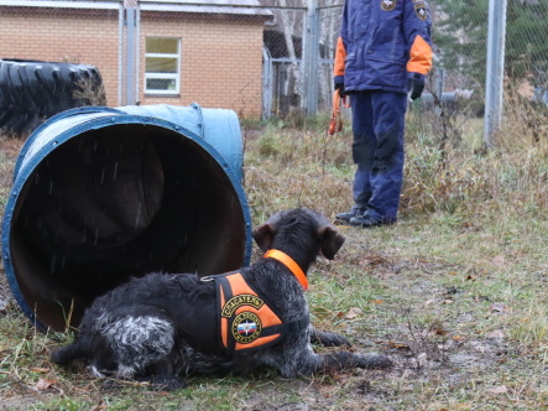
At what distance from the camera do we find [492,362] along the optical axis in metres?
4.32

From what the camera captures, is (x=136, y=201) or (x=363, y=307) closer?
(x=363, y=307)

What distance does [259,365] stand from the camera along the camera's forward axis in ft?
13.6

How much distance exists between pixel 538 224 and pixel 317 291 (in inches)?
100

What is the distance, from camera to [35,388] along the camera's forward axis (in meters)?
3.78

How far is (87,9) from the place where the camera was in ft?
67.2

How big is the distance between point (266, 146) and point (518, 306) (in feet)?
21.6

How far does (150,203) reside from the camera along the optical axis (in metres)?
6.34

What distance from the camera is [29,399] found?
367 centimetres

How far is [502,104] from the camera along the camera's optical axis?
11520mm

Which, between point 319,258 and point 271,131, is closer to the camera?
point 319,258

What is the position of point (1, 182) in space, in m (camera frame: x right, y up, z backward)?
(-2.50, 0.21, -8.43)

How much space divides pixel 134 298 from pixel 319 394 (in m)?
0.87

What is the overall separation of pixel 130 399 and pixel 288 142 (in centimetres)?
811

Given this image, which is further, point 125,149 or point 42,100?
point 42,100

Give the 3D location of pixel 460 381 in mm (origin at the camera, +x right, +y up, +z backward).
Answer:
(793, -749, -4022)

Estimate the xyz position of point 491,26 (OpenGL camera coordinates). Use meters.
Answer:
(2.74, 2.25, -11.76)

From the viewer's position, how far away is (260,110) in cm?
2127

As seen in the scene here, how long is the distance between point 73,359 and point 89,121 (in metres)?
1.14

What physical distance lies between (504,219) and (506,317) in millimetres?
2533

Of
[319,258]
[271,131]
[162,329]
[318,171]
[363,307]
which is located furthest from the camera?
[271,131]

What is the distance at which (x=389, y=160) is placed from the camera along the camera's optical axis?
757 centimetres

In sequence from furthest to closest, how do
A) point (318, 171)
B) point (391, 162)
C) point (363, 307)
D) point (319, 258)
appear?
point (318, 171), point (391, 162), point (319, 258), point (363, 307)
